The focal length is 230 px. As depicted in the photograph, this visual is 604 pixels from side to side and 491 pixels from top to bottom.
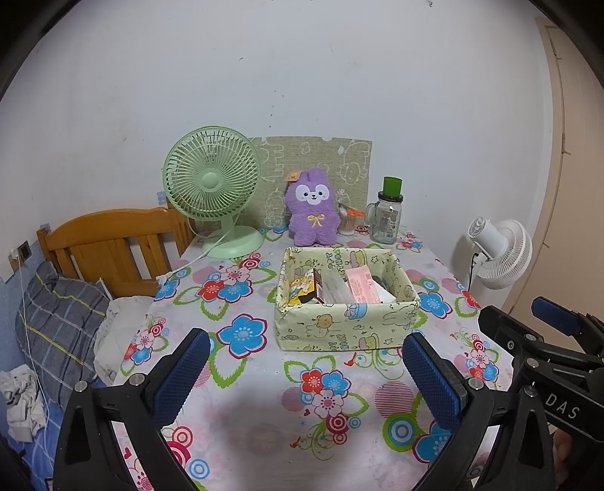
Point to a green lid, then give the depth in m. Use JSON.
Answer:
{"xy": [392, 186], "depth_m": 0.562}

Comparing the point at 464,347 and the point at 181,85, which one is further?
the point at 181,85

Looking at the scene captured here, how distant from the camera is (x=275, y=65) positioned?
0.47 m

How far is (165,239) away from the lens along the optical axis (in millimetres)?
700

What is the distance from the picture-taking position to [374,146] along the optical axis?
24.42 inches

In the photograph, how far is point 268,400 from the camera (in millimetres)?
264

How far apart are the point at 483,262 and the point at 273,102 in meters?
0.89

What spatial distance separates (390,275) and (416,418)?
0.24m

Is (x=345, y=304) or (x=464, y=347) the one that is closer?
(x=345, y=304)

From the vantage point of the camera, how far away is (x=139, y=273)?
759 millimetres

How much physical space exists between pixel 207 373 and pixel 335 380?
0.607 feet

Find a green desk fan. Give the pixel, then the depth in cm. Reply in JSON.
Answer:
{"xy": [213, 192], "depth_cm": 43.6}

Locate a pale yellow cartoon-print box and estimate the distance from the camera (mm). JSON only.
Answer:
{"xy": [347, 319], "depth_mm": 285}

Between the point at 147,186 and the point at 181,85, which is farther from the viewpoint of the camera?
the point at 147,186

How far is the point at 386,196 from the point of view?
0.58 metres

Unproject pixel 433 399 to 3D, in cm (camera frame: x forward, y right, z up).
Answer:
(7.2, 5.2, -5.5)

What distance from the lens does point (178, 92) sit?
466 mm

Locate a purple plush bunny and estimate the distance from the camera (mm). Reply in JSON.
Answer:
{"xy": [311, 208], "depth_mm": 591}

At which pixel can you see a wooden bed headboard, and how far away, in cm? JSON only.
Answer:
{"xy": [113, 246], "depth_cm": 65.5}

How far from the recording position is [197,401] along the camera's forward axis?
25.0 cm

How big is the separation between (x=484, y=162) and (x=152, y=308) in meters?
1.16

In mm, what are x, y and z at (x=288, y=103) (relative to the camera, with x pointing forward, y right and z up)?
(537, -46, 449)

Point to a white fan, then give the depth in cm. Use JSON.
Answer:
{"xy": [498, 250], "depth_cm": 62.4}
